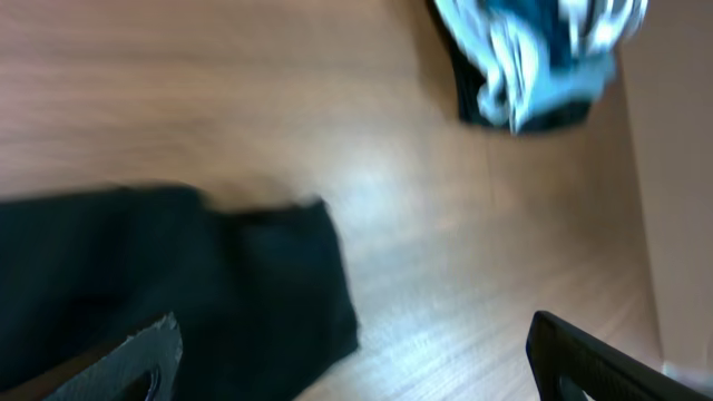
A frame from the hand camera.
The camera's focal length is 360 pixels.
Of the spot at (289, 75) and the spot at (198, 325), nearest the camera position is the spot at (198, 325).
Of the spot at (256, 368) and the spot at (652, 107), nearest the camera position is the spot at (256, 368).
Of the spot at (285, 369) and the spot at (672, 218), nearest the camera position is the spot at (285, 369).
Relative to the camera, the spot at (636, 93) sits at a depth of 66.0cm.
